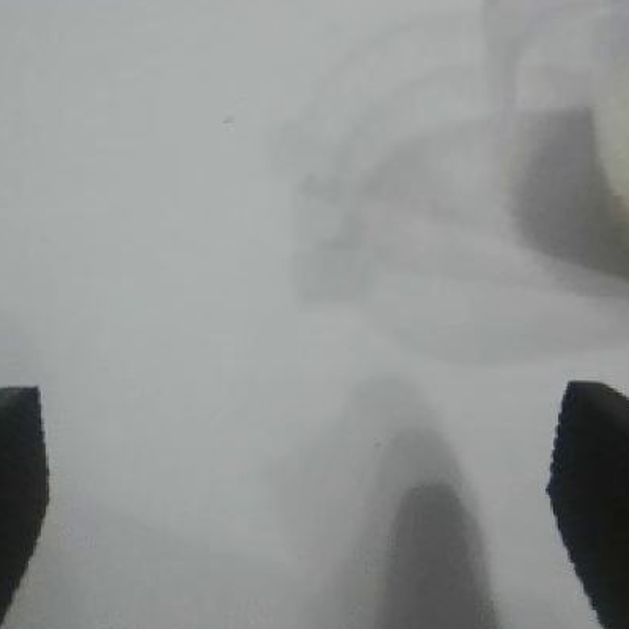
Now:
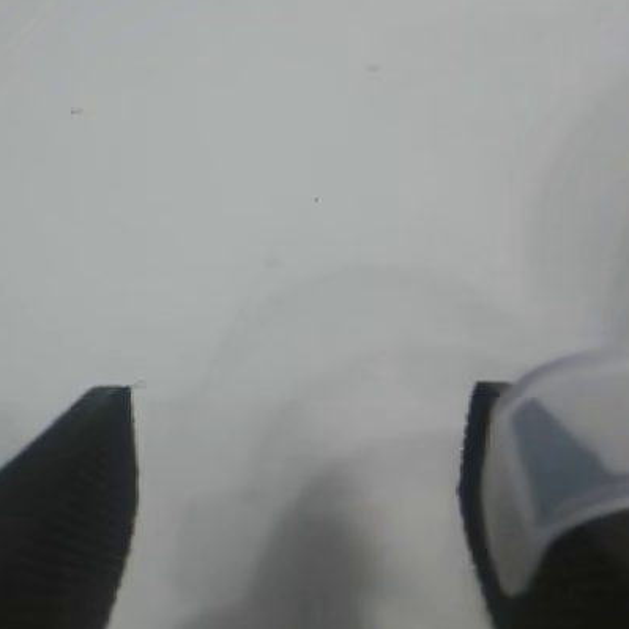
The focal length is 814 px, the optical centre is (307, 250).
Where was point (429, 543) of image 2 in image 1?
on the gripper
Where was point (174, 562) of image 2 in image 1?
on the gripper
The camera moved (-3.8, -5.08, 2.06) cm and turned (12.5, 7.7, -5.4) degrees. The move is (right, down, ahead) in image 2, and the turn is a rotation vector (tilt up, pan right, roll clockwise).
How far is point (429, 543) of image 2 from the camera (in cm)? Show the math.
In image 1: it moves with the camera, so can't triangulate
Depth: about 7.8 cm
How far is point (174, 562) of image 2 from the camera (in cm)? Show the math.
In image 1: it moves with the camera, so can't triangulate
Depth: about 7.5 cm
